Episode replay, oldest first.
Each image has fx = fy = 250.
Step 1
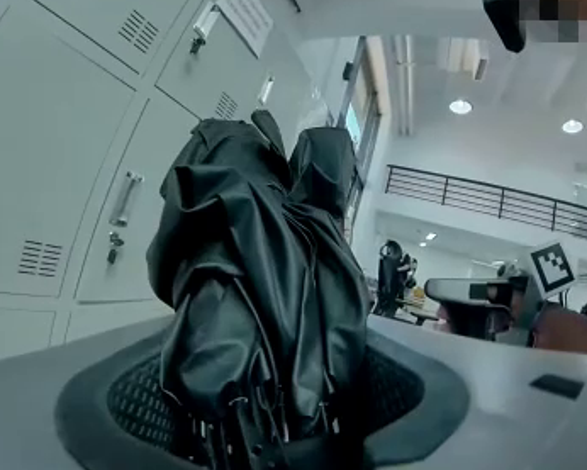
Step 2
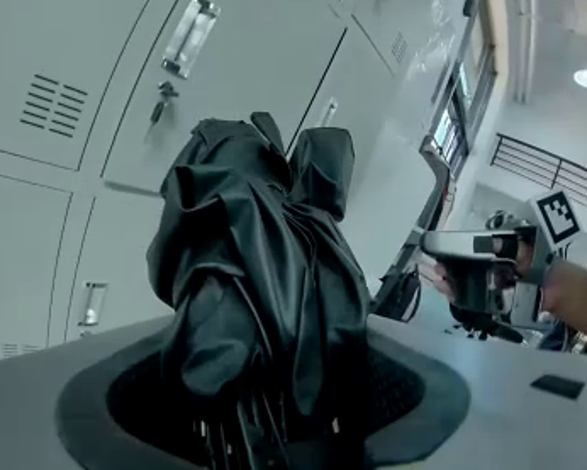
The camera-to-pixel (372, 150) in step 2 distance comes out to 73 centimeters.
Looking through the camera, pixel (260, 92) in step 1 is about 73 centimeters away.
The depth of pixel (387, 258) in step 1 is 240 centimeters.
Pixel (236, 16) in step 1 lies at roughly 53 centimeters from the camera.
